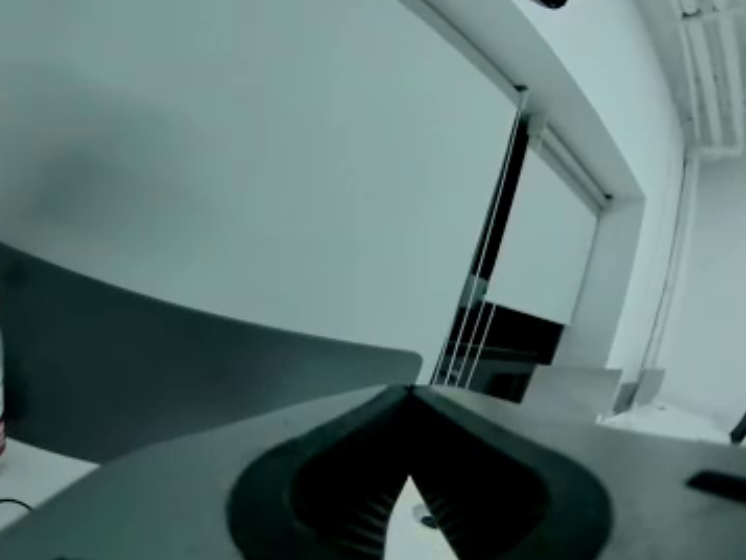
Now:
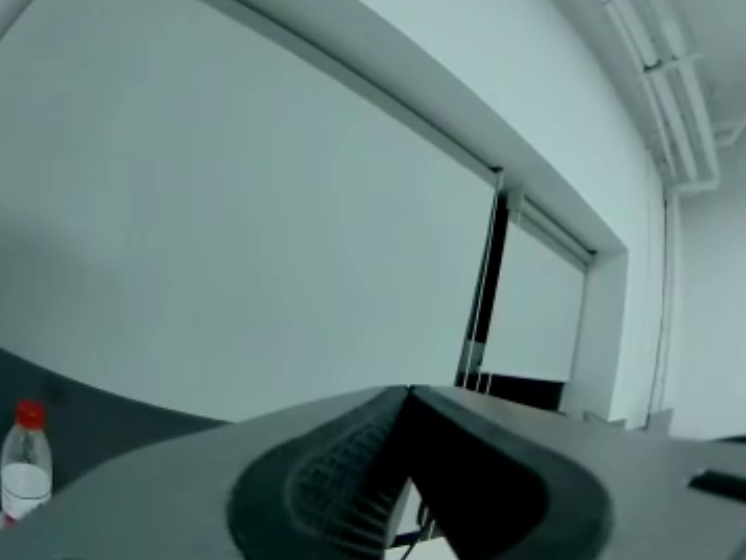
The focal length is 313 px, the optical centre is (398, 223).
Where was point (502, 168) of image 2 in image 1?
[527, 88]
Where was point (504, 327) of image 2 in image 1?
[511, 259]
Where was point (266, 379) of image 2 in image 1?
[260, 280]
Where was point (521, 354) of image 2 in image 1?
[524, 289]
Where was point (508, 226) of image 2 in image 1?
[527, 153]
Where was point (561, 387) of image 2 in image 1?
[560, 329]
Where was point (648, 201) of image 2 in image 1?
[669, 156]
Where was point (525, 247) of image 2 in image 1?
[542, 179]
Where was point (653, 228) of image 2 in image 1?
[670, 185]
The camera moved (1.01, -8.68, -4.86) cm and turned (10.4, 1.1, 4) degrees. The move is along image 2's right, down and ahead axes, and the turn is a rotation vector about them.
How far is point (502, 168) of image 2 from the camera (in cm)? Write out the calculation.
In image 1: (527, 88)
Lens distortion: too large to triangulate
Depth by eye ~ 98.3 cm
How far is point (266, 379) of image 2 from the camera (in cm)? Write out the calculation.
In image 1: (260, 280)
Lens distortion: too large to triangulate
Depth by eye ~ 53.2 cm
